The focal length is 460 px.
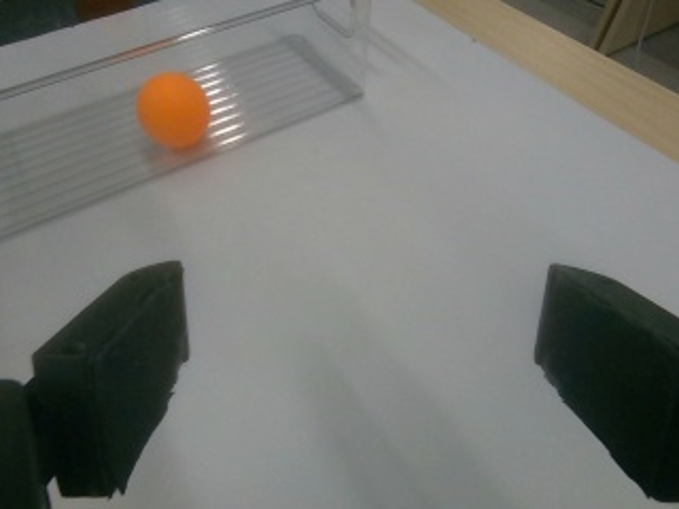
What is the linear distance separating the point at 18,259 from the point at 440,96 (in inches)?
10.40

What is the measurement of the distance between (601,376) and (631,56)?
71.30 inches

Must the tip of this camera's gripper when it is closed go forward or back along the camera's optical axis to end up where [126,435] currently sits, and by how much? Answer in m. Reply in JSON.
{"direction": "back", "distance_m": 0.056}

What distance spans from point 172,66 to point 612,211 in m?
0.29

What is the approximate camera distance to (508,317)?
209 millimetres

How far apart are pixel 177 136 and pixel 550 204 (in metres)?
0.21

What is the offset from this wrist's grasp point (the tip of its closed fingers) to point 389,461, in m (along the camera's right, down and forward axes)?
(0.015, 0.071, 0.060)

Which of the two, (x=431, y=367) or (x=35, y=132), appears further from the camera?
(x=35, y=132)

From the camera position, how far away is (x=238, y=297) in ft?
0.70

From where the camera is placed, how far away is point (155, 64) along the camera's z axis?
317 mm

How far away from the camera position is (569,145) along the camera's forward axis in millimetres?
278

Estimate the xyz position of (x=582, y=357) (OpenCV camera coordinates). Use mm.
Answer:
(44, 19, 85)

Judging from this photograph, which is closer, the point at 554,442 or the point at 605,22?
the point at 554,442

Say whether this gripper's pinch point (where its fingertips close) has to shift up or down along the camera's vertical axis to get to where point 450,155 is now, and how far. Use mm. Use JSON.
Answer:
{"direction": "up", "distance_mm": 64}

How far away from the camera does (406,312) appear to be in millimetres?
210

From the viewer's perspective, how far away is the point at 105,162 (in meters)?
0.26

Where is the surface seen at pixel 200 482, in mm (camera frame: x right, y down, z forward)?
(-51, 84, 167)

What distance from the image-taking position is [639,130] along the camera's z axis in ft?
1.04

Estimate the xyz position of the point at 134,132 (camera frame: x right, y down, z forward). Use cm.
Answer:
(-12.6, -7.5, 27.9)

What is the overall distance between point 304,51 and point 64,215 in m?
0.20

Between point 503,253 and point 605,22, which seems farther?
point 605,22

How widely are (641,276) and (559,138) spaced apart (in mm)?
99

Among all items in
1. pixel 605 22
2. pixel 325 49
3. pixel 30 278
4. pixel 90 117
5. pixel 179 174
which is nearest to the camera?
pixel 30 278

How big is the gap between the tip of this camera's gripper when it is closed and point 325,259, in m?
0.12

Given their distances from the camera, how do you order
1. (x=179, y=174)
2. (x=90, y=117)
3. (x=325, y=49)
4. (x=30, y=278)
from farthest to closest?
(x=325, y=49) > (x=90, y=117) > (x=179, y=174) > (x=30, y=278)

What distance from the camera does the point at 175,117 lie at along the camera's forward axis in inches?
9.78

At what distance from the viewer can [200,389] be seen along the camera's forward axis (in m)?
0.19
